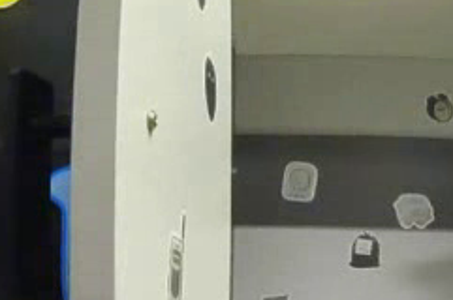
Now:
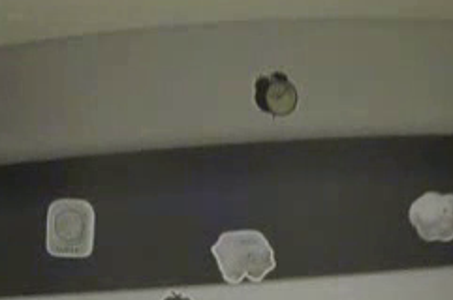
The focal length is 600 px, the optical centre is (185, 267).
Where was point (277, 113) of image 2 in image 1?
[439, 120]
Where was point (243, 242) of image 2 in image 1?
[414, 201]
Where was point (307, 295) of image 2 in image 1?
[452, 242]
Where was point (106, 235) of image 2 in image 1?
[323, 188]
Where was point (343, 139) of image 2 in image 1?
out of view
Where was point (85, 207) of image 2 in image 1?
[311, 168]
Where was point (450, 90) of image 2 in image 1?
out of view
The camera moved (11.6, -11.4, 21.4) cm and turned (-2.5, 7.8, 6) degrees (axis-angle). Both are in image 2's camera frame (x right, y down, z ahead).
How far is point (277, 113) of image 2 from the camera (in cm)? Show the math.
Match in image 1: (439, 120)
Lens distortion: too large to triangulate
Estimated depth ≈ 44.9 cm
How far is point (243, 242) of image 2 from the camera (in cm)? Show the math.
Match in image 1: (414, 201)
Lens distortion: too large to triangulate
Estimated depth ≈ 46.3 cm
